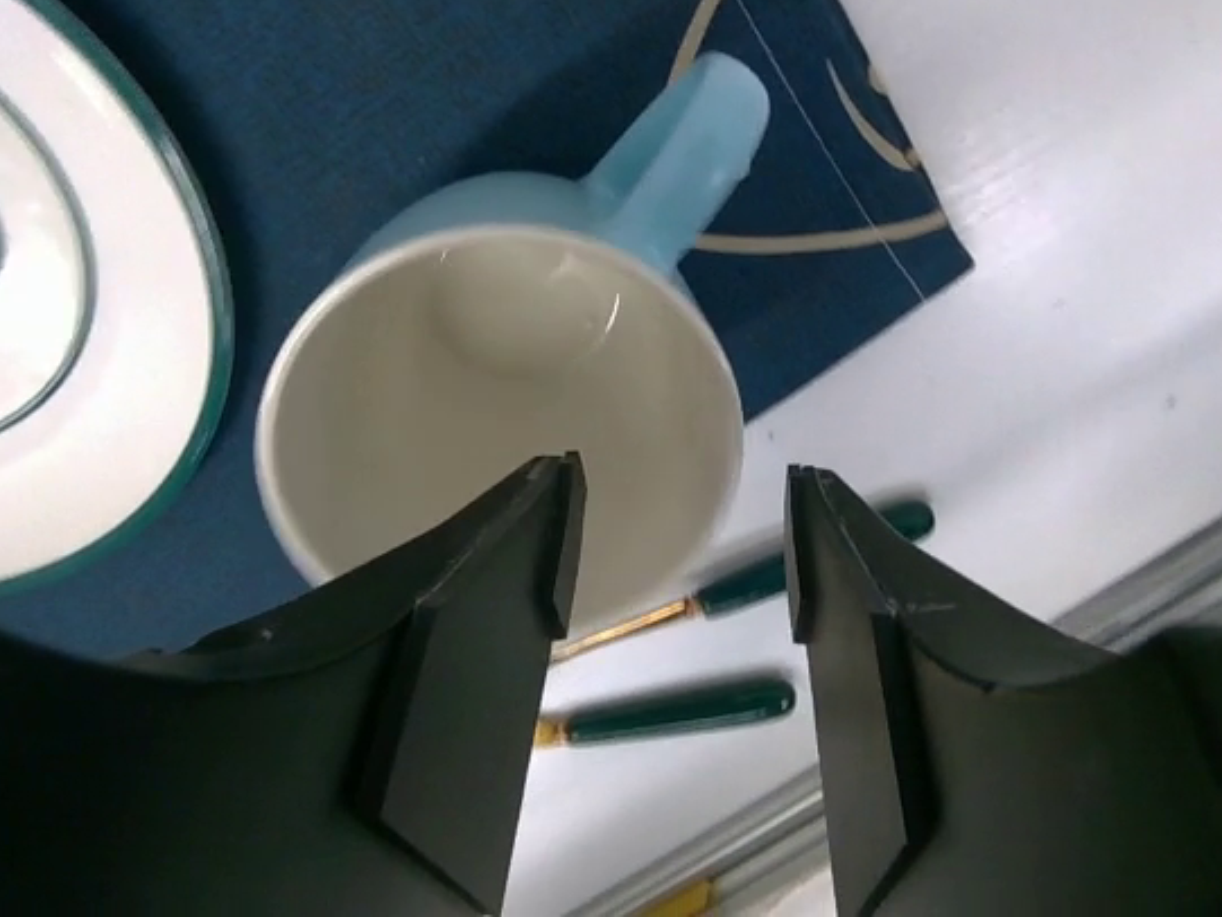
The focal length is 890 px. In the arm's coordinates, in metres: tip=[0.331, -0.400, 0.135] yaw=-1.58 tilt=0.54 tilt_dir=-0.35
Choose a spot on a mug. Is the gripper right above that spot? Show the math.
Mug: at (516, 319)
Going straight down, the gripper lands at: (650, 399)
Offset right in the image ~ -0.027 m
Offset up in the image ~ 0.001 m
Image right, in the arm's axes = (cos(yaw), sin(yaw)) = (cos(-1.58), sin(-1.58)) = (-0.009, -1.000)
Image up, in the arm's axes = (-sin(yaw), cos(yaw)) = (1.000, -0.009)
Move = offset right * image right + offset up * image up = -0.027 * (-0.009, -1.000) + 0.001 * (1.000, -0.009) = (0.001, 0.027) m
New position = tip + move = (0.331, -0.400) + (0.001, 0.027) = (0.332, -0.373) m
Distance to move = sqrt(0.001**2 + 0.027**2) = 0.027 m
Lined up (within 0.02 m)? 0.027 >= 0.02, so no
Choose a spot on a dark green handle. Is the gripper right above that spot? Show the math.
Dark green handle: at (751, 701)
Going straight down, the gripper lands at: (650, 399)
Offset right in the image ~ 0.043 m
Offset up in the image ~ -0.151 m
Image right, in the arm's axes = (cos(yaw), sin(yaw)) = (cos(-1.58), sin(-1.58)) = (-0.009, -1.000)
Image up, in the arm's axes = (-sin(yaw), cos(yaw)) = (1.000, -0.009)
Move = offset right * image right + offset up * image up = 0.043 * (-0.009, -1.000) + (-0.151) * (1.000, -0.009) = (-0.151, -0.042) m
New position = tip + move = (0.331, -0.400) + (-0.151, -0.042) = (0.180, -0.442) m
Distance to move = sqrt((-0.151)**2 + (-0.042)**2) = 0.157 m
Lined up (within 0.02 m)? 0.157 >= 0.02, so no
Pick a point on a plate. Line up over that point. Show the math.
Plate: at (109, 274)
Going straight down, the gripper lands at: (650, 399)
Offset right in the image ~ -0.126 m
Offset up in the image ~ 0.014 m
Image right, in the arm's axes = (cos(yaw), sin(yaw)) = (cos(-1.58), sin(-1.58)) = (-0.009, -1.000)
Image up, in the arm's axes = (-sin(yaw), cos(yaw)) = (1.000, -0.009)
Move = offset right * image right + offset up * image up = -0.126 * (-0.009, -1.000) + 0.014 * (1.000, -0.009) = (0.015, 0.126) m
New position = tip + move = (0.331, -0.400) + (0.015, 0.126) = (0.346, -0.274) m
Distance to move = sqrt(0.015**2 + 0.126**2) = 0.127 m
Lined up already (within 0.02 m)? 0.127 >= 0.02, so no
